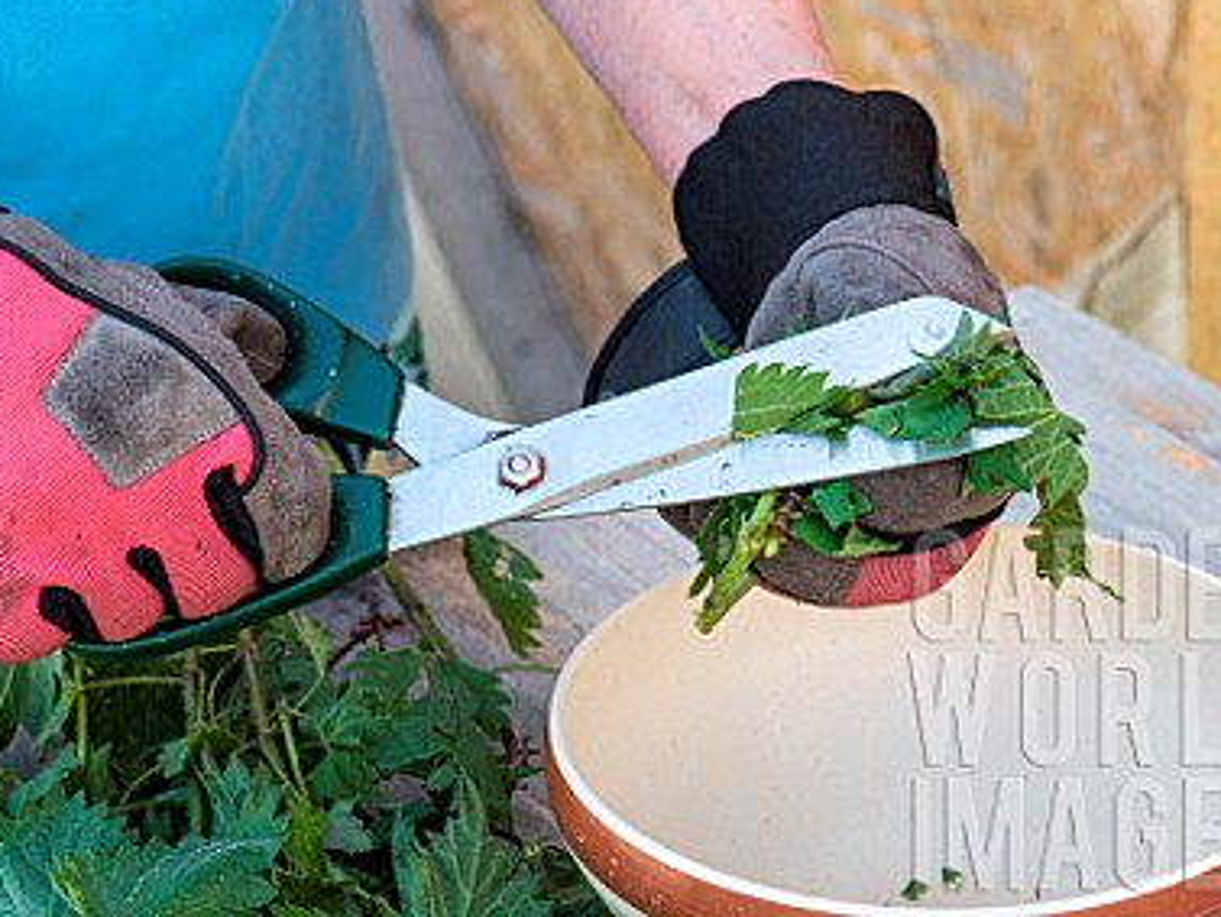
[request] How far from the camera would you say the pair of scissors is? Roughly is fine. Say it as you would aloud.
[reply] one hundred six centimetres
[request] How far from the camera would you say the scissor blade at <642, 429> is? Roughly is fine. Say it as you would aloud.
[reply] one hundred five centimetres
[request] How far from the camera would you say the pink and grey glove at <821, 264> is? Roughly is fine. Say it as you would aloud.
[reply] one hundred eight centimetres
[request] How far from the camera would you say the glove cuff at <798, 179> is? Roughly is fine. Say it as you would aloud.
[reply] one hundred twelve centimetres
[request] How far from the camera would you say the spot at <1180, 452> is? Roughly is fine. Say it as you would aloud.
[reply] one hundred thirty-one centimetres
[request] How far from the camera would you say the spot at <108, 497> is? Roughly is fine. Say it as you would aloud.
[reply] one hundred three centimetres
